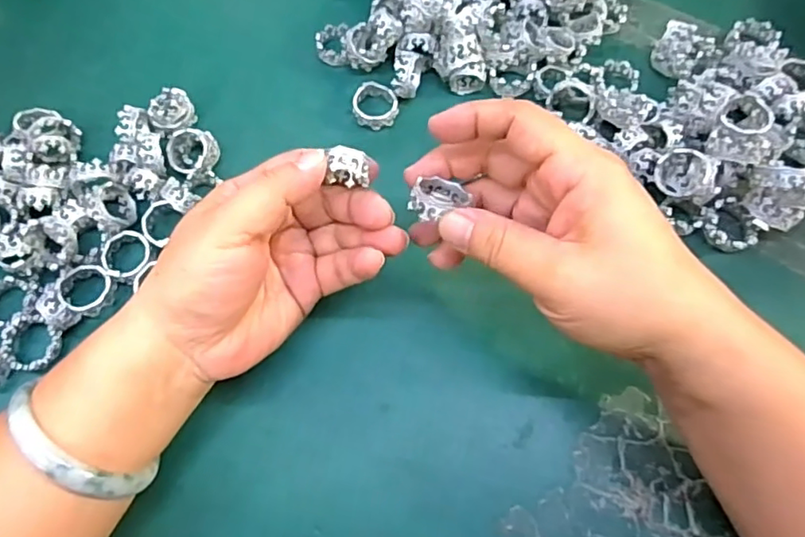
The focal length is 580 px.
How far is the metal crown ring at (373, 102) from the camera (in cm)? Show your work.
Opposite edges: (374, 81), (374, 130)
Actual size ≈ 3.1 cm
Size in the image = 130 - 81 = 49 px
Depth = focal length · actual size / size in the image = 580 · 3.1 / 49 = 36.7 cm
